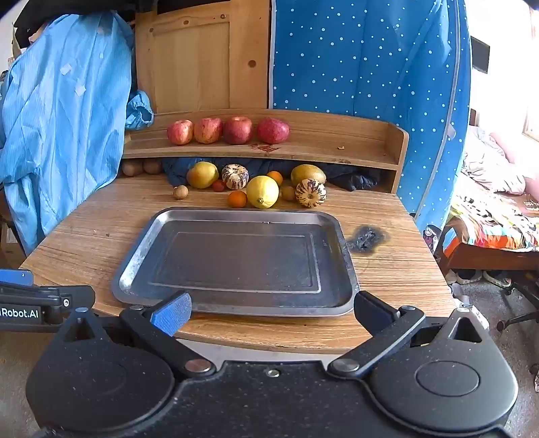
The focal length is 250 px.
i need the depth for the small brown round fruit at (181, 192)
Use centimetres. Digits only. 45.8
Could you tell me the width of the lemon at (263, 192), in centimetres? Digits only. 5.5
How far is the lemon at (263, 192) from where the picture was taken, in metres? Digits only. 0.410
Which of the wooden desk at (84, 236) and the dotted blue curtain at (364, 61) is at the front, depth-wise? wooden desk
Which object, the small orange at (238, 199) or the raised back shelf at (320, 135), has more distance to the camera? raised back shelf
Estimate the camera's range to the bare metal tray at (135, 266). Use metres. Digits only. 0.310
